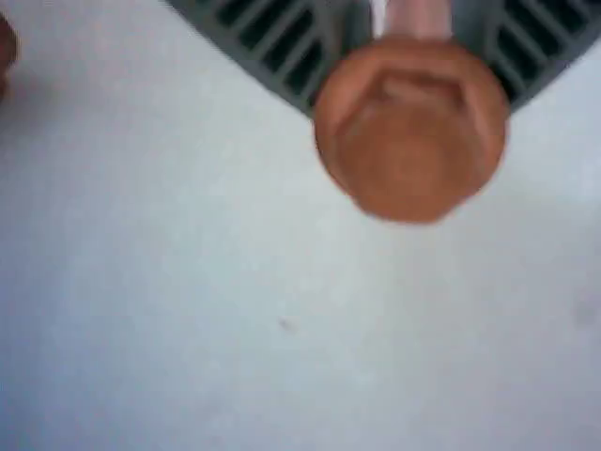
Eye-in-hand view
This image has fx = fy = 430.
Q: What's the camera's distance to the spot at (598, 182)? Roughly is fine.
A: Approx. 5 in.
